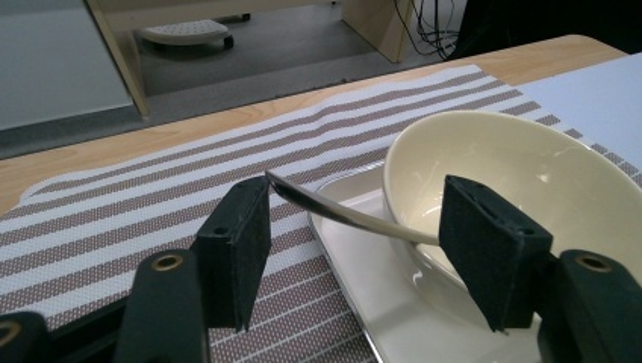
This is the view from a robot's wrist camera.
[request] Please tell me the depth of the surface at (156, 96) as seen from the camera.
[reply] Approximately 1.340 meters.
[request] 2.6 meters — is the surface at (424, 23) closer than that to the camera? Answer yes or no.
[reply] yes
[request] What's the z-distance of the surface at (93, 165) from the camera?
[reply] It's about 0.269 meters away.
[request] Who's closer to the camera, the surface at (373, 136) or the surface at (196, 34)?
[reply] That would be the surface at (373, 136).
